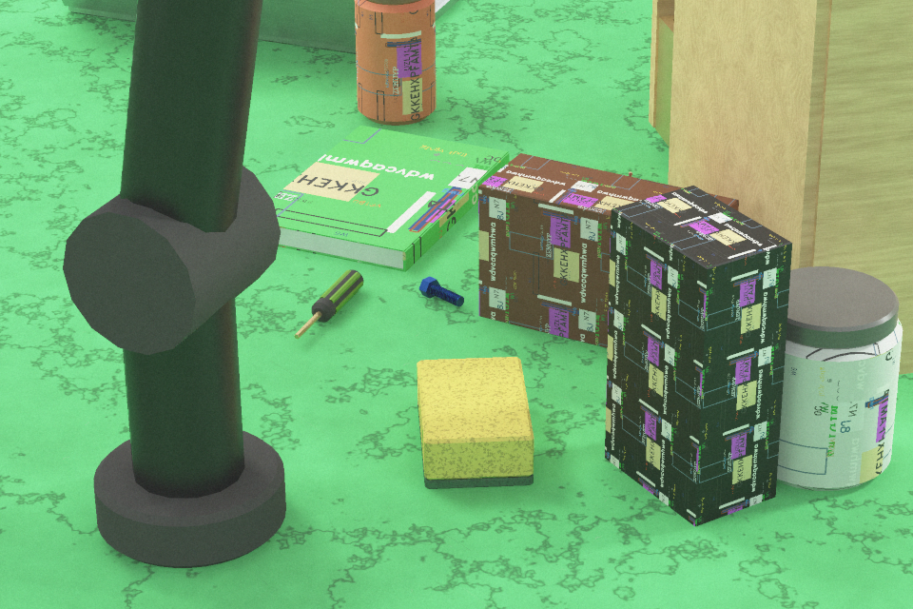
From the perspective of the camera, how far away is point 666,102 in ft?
6.03

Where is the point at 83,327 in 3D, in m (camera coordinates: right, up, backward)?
(-0.256, -0.016, -1.621)

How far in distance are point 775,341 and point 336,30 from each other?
2.565 feet

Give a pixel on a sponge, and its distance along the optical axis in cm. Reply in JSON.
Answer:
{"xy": [475, 422], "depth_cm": 143.6}

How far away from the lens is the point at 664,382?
1.38 metres

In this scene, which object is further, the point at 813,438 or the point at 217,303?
the point at 813,438

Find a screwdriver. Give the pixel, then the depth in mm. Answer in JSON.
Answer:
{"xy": [334, 299], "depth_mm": 1624}

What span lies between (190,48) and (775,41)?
441 mm

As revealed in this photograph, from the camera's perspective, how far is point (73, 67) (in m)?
2.04

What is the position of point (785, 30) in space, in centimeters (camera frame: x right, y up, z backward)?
(20.6, 17.1, -148.0)

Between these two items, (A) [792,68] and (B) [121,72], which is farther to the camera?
(B) [121,72]

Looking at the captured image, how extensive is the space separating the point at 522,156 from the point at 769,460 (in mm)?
325

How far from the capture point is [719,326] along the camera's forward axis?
1.34 metres

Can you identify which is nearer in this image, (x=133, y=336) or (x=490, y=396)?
(x=133, y=336)

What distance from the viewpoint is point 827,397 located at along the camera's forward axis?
4.568ft

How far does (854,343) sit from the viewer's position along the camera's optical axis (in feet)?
4.53

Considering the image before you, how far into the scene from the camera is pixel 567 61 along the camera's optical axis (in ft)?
6.71

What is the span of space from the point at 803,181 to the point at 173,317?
0.43 m

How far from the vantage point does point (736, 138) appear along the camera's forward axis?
1.60m
